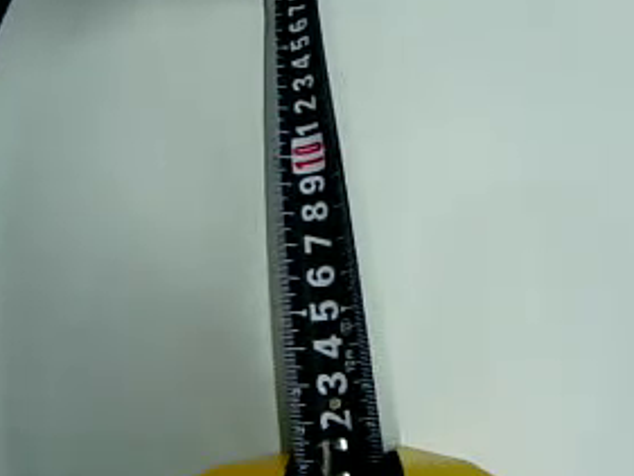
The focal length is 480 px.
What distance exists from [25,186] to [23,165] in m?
0.010

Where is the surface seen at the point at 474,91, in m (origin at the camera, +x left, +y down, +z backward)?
(-0.060, -0.056, -0.169)

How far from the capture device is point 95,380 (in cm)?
13.9

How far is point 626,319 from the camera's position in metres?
0.137

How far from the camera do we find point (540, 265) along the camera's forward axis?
146 mm

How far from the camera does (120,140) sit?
0.168 meters

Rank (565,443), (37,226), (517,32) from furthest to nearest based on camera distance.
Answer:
(517,32)
(37,226)
(565,443)

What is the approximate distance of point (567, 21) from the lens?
0.183 m

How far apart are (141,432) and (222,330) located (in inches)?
1.66

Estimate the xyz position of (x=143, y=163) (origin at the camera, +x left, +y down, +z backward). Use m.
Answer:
(0.063, -0.027, -0.164)

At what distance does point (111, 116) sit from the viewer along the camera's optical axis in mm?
173

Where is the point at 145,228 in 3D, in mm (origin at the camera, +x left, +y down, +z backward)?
(58, -3, -155)

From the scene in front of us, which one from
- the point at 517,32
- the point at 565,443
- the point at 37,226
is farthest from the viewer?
the point at 517,32

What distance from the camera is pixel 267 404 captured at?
0.135m

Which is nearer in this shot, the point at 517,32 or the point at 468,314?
the point at 468,314

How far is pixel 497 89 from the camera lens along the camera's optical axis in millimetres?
170

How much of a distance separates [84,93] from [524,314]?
188mm

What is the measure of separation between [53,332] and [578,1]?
10.53 inches

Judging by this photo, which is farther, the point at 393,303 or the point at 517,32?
the point at 517,32

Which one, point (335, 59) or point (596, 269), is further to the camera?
point (335, 59)

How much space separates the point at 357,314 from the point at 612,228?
0.327 feet

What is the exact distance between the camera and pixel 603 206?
152 mm

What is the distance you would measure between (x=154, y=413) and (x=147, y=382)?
0.033 feet
